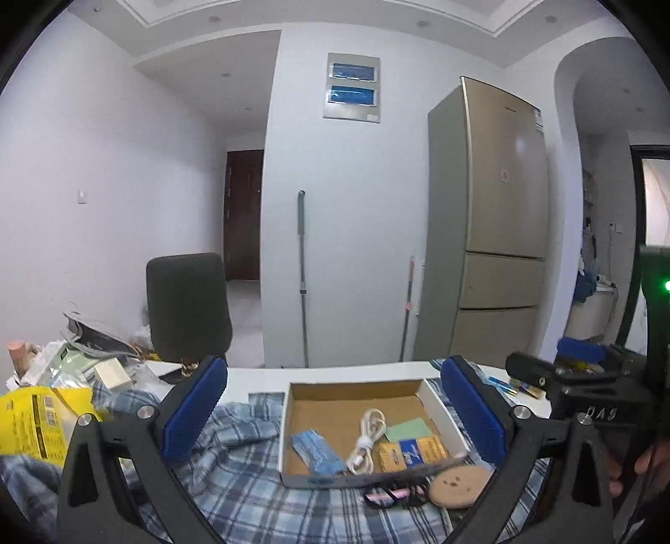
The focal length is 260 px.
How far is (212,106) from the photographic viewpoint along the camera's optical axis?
2320 mm

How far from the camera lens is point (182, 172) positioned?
2.379m

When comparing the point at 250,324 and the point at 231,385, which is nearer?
the point at 231,385

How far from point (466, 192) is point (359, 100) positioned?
2.822 ft

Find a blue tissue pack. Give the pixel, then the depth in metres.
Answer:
(315, 452), 0.275 metres

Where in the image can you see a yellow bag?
[37, 422]

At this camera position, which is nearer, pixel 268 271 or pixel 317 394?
pixel 317 394

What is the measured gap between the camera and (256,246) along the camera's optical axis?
13.017ft

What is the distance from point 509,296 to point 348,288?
89.1 cm

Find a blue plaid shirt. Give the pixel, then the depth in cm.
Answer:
(259, 493), 22.5 cm

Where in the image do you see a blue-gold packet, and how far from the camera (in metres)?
[412, 454], 0.275 metres

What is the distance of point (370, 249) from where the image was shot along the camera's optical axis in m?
1.454

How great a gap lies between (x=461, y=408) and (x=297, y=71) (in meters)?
1.749

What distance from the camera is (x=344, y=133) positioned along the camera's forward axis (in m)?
1.295

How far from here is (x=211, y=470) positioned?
0.230 meters

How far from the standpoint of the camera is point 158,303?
2.913 feet

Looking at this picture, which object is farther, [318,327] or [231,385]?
[318,327]

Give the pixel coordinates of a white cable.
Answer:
[368,439]

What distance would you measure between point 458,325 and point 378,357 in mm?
692

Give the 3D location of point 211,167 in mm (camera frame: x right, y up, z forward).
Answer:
(-1782, 1667, 3142)

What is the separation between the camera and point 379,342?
158.7 centimetres

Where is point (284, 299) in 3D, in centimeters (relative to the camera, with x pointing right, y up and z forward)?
(-29.7, -9.8, 149.1)

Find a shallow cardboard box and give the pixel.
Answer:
(293,397)
